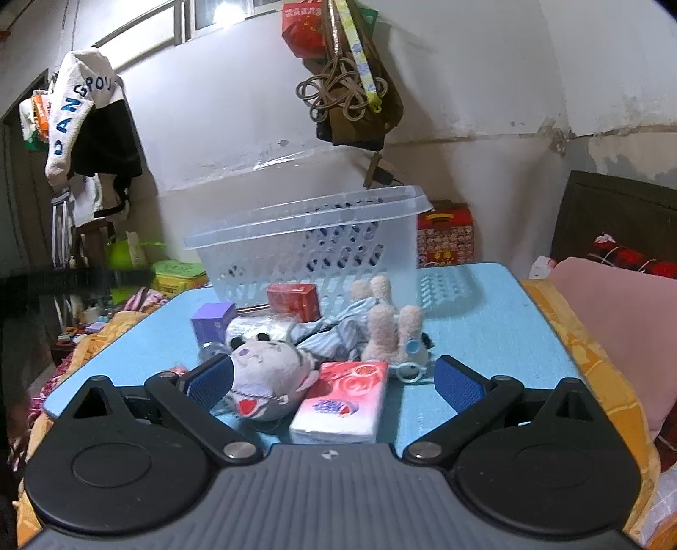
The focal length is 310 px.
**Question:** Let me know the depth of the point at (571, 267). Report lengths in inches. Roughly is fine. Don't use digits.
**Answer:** twenty-nine inches

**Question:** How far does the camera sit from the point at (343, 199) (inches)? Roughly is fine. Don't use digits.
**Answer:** eighteen inches

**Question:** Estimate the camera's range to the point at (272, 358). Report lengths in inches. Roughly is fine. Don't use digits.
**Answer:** eight inches

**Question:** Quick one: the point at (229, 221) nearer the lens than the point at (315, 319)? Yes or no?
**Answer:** no

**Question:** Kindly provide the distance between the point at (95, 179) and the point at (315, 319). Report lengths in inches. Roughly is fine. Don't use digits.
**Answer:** fifty-three inches

